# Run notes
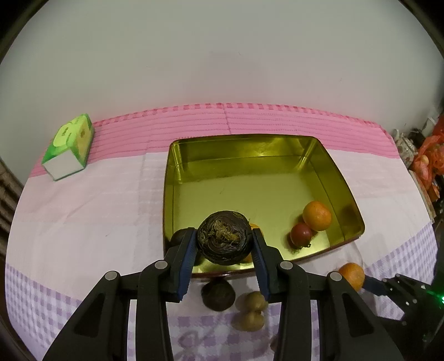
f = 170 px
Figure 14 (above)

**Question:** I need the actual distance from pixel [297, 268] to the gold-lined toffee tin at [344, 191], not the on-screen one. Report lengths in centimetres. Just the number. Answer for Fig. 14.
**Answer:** 18.5

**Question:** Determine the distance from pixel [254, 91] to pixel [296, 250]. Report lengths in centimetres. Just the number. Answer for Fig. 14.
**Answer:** 34.9

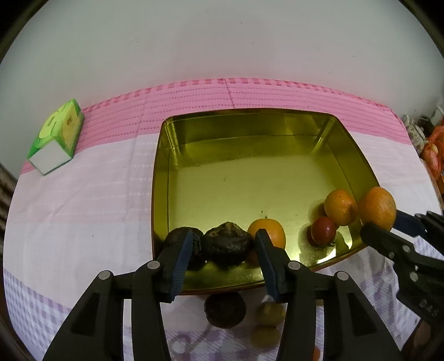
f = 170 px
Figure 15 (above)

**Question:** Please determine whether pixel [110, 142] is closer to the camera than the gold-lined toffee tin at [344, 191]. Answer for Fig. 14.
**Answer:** no

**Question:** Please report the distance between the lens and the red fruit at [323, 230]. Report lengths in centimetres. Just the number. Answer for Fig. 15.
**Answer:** 13.7

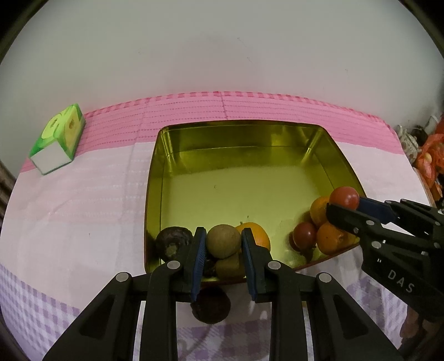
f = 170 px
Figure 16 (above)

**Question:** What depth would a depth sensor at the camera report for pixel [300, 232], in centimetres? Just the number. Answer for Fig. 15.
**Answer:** 16.1

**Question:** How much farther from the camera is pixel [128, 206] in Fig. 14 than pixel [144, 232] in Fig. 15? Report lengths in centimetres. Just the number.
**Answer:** 5.7

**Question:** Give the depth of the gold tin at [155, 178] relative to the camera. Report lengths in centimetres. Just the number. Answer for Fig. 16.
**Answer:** 17.0

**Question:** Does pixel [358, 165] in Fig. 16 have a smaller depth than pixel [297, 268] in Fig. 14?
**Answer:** no

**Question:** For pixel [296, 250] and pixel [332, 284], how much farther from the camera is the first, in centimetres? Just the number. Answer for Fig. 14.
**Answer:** 13.3

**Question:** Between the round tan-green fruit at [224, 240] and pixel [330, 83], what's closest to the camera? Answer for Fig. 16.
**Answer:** round tan-green fruit at [224, 240]

